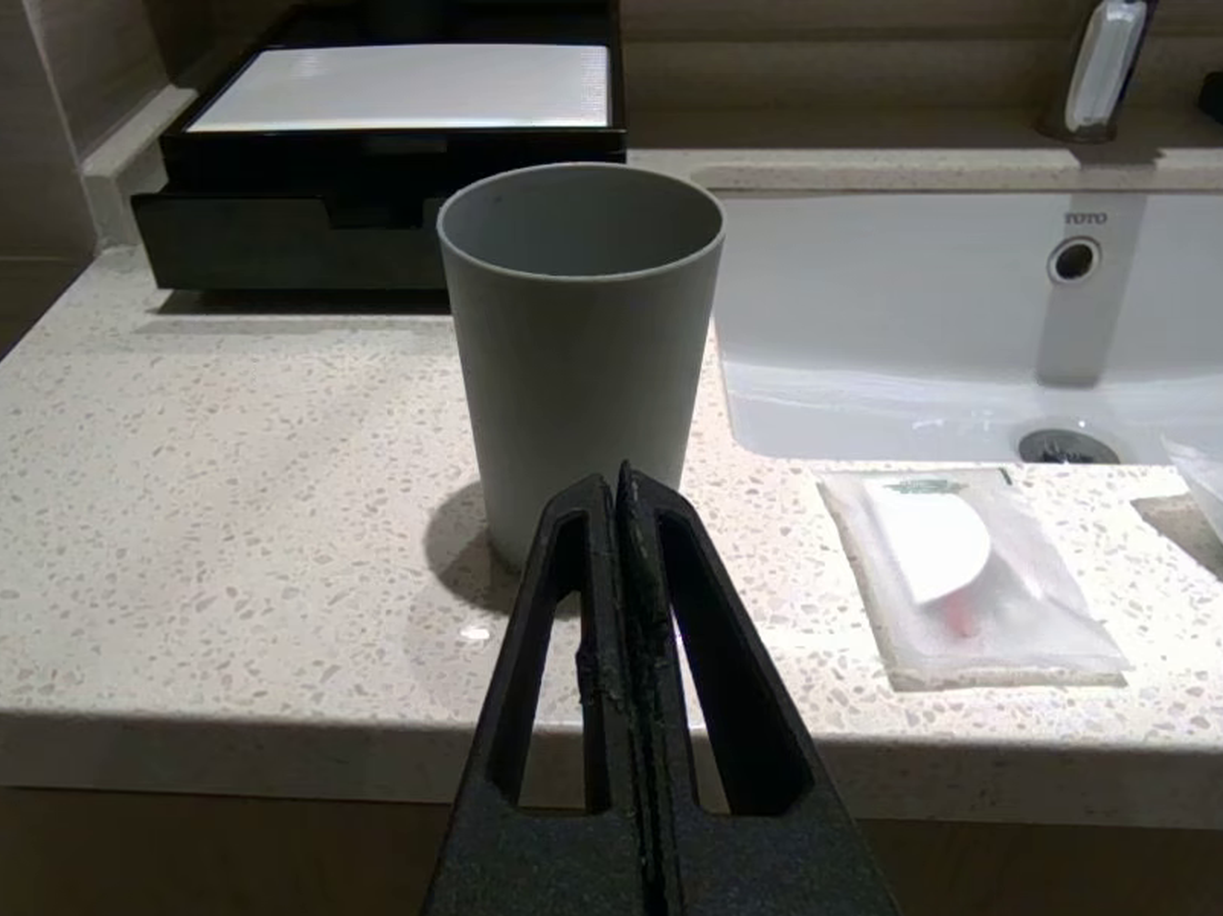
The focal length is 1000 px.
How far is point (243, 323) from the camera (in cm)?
45.0
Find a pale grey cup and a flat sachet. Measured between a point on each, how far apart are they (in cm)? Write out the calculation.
Pale grey cup: at (581, 343), depth ≈ 24.3 cm
Flat sachet: at (967, 572), depth ≈ 30.2 cm
Difference in the image plane ≈ 13.4 cm
Depth difference = 30.2 - 24.3 = 5.9 cm
Total distance = √(difference in the image plane² + depth difference²) = √(13.4² + 5.9²) = 14.6 cm
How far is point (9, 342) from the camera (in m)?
0.557
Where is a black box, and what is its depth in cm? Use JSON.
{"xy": [397, 139], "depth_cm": 44.7}
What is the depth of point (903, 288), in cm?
62.0
